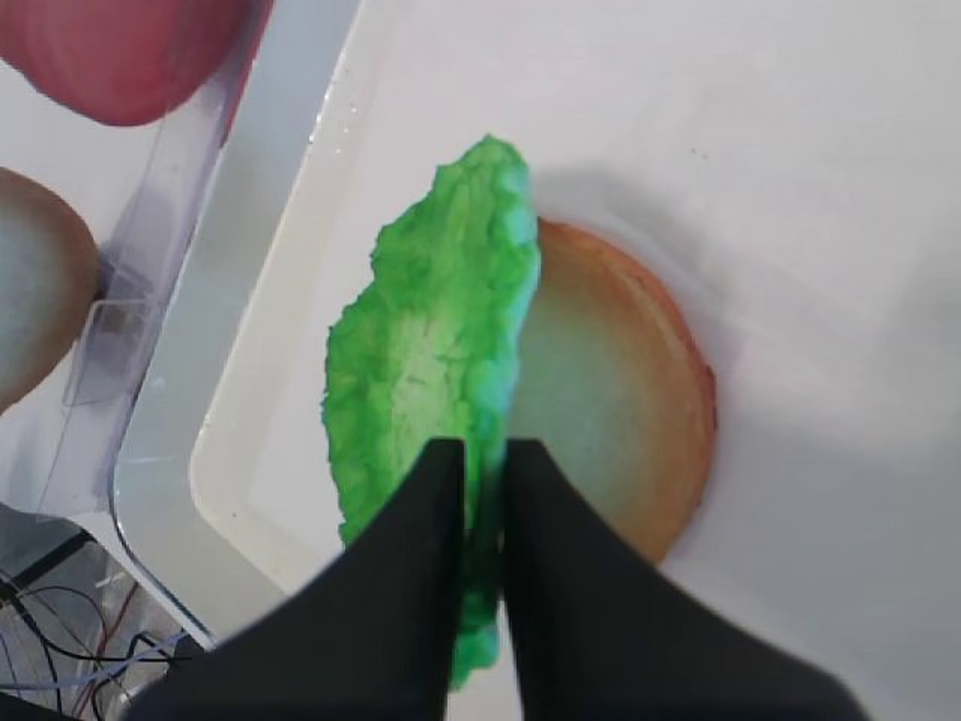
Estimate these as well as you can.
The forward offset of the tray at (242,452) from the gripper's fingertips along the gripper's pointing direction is 4.8 inches.
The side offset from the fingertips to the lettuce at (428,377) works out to 0.4 inches to the left.
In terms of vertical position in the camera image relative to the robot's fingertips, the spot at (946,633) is further down.
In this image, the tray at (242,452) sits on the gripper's left.
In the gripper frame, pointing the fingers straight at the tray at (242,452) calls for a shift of 3.3 inches to the left and 2.6 inches down.
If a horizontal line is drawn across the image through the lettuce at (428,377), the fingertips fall below it.
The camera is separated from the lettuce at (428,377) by 5.4 inches.
